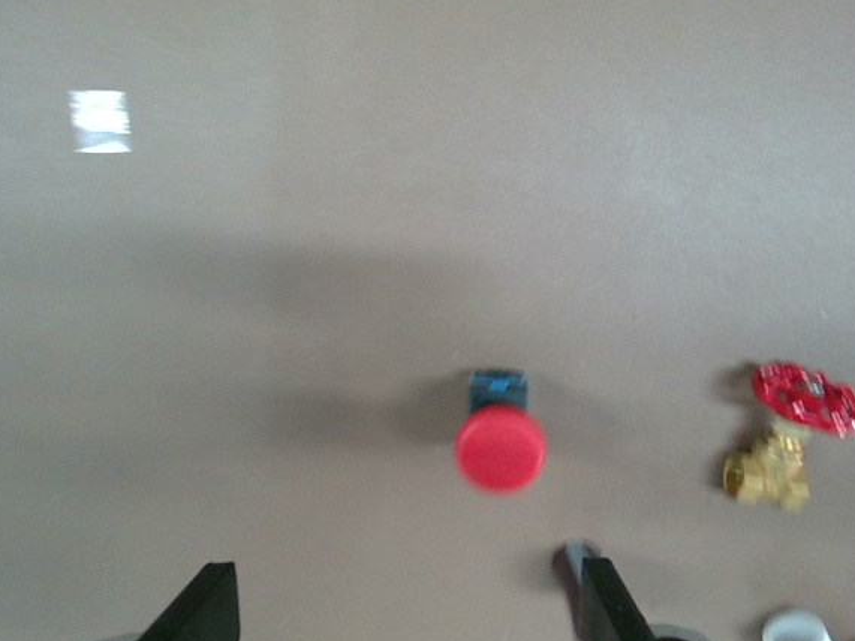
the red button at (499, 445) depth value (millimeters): 243
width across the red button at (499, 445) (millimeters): 38
